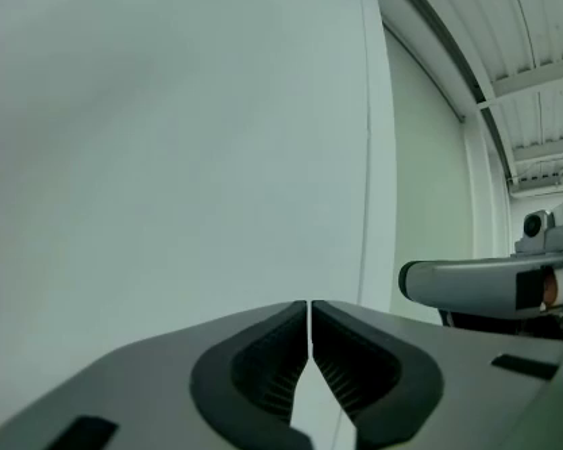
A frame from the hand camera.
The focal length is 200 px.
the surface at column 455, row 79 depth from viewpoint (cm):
103
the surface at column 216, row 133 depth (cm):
23
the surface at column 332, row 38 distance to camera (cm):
33
